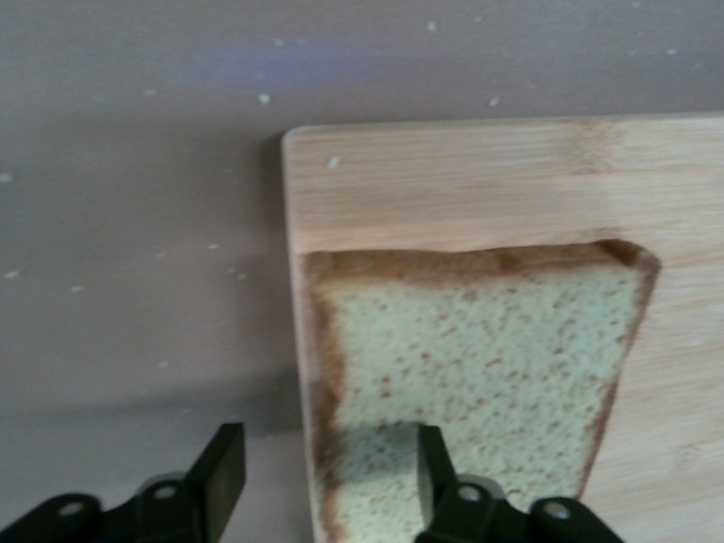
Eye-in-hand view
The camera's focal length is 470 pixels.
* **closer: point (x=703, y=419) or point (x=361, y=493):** point (x=361, y=493)
